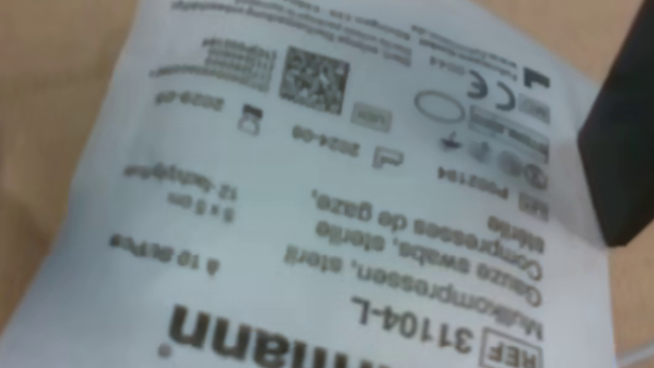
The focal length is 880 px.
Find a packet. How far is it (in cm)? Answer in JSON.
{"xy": [324, 276], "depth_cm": 9.8}
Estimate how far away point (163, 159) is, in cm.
10.6
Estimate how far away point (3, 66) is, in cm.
14.0
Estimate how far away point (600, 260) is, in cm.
11.1
